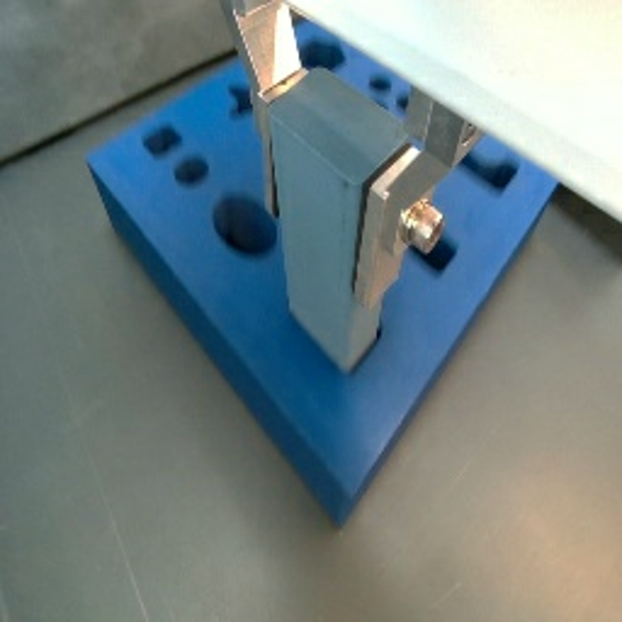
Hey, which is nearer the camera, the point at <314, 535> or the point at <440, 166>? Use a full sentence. Between the point at <314, 535> and the point at <440, 166>, the one that comes first in depth is the point at <440, 166>.
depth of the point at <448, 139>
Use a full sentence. In this image, the depth of the point at <448, 139> is roughly 9.7 cm.
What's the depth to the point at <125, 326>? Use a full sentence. From the viewpoint of this photo, the point at <125, 326> is 24.7 cm away.
